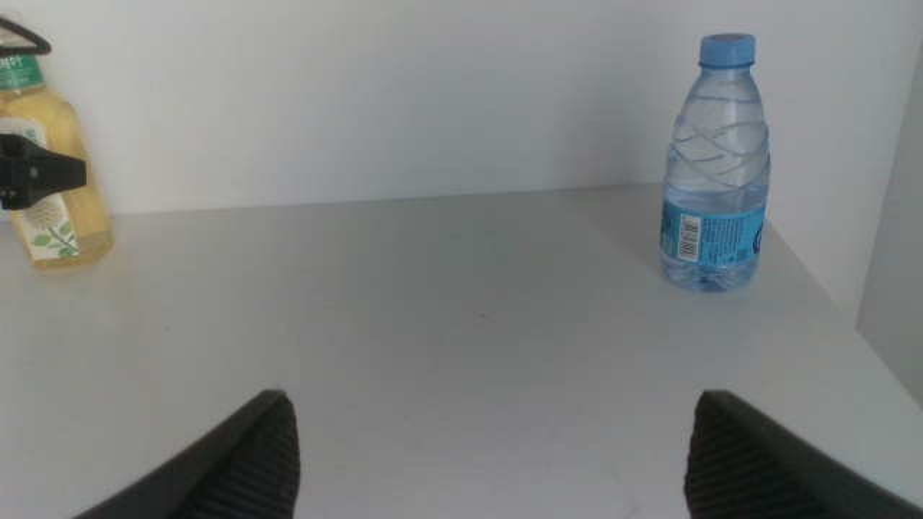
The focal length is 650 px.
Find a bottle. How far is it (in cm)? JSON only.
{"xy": [716, 180], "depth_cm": 40.6}
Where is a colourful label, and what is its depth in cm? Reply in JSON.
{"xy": [710, 240], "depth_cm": 41.8}
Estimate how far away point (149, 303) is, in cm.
50.6
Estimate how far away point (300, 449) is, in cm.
34.7
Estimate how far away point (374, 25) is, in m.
0.56
